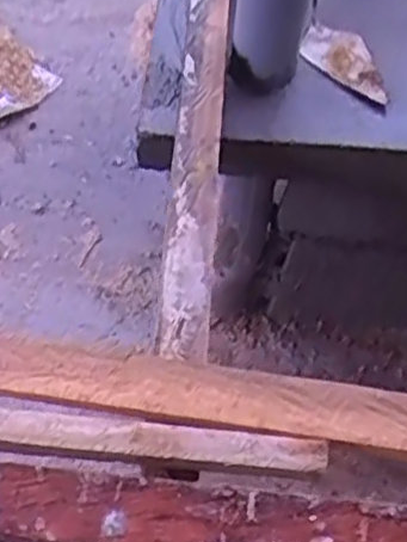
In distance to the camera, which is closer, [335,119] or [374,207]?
[335,119]

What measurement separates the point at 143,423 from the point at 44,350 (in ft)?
0.406

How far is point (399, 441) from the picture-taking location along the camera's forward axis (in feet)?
2.240

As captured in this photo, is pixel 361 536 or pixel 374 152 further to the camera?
pixel 374 152

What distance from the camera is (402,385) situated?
1.377m

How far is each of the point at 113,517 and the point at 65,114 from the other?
1.378 metres

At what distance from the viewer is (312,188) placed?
3.806ft

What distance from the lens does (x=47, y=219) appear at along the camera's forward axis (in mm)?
1624

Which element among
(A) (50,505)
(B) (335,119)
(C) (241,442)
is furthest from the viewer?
(B) (335,119)

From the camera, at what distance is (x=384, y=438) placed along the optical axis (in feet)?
2.243

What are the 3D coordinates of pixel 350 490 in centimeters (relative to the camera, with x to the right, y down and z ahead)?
(23.1, 34.3, 122.6)

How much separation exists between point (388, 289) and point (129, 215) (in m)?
0.555

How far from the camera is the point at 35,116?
1.816 metres

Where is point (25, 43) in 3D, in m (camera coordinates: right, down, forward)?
(-0.425, -0.532, 1.964)

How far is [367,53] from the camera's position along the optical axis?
1.102 meters

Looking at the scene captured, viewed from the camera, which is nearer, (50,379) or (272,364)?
(50,379)

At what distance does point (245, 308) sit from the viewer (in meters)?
1.397

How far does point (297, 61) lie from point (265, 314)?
484mm

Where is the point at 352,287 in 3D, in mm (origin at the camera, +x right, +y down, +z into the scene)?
(246, 30, 1348)

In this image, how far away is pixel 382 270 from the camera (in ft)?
4.282

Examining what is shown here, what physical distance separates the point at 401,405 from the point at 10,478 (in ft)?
1.122

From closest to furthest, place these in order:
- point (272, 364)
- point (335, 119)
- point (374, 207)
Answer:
point (335, 119)
point (374, 207)
point (272, 364)

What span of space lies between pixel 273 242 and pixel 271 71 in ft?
1.106
